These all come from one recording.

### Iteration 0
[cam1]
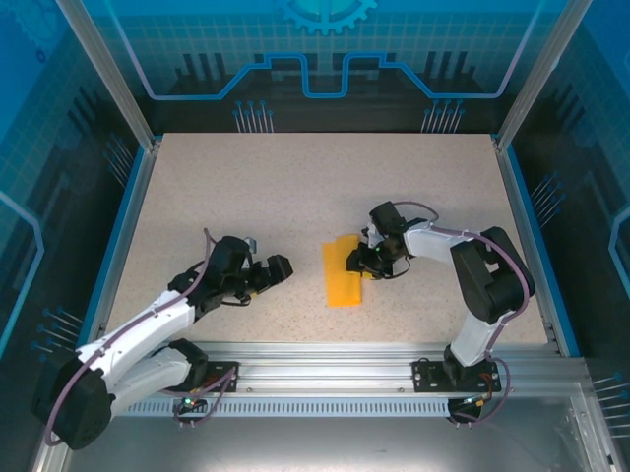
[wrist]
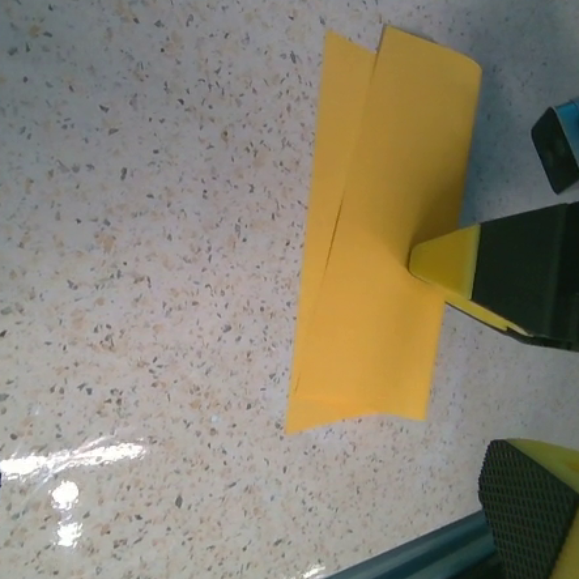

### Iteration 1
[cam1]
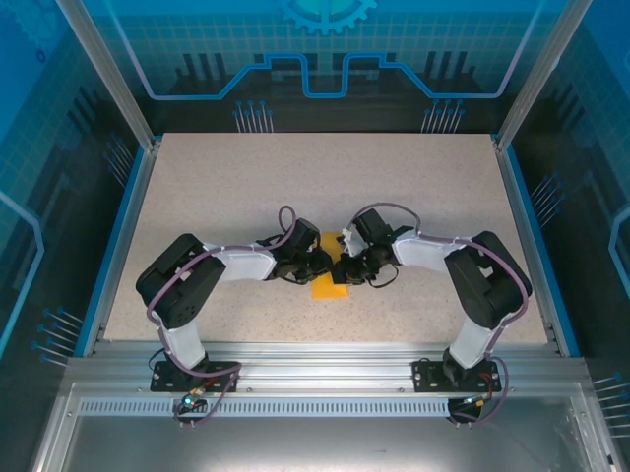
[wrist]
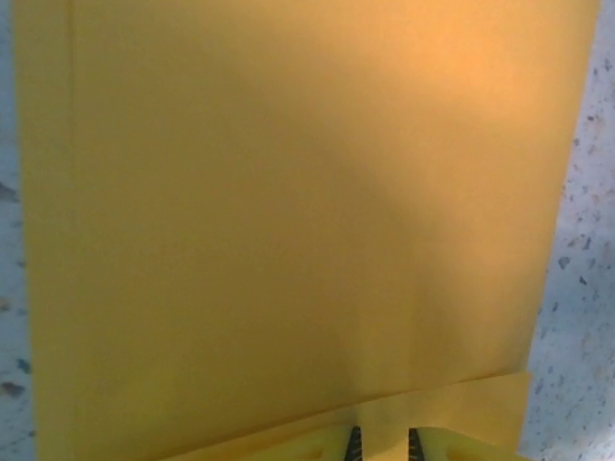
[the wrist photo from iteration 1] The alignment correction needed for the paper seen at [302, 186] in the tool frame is 13 mm to the left and 48 mm up.
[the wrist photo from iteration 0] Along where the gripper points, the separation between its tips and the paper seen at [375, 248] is 176 mm.
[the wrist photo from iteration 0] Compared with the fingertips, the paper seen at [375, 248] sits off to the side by 71 mm to the right.
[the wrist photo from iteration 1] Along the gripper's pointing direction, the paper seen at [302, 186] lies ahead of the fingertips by 6 mm.
